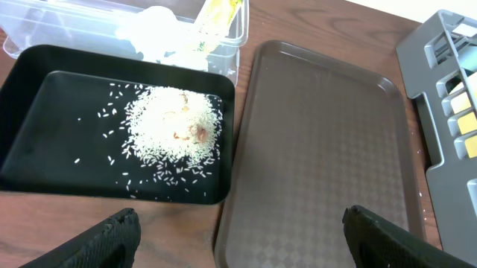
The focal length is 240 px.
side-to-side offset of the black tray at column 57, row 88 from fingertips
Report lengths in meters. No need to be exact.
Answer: 0.25 m left
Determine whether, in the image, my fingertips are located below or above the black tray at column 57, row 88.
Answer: below
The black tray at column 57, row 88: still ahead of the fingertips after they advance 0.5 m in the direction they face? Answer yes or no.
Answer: no
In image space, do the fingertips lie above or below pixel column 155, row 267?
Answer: above
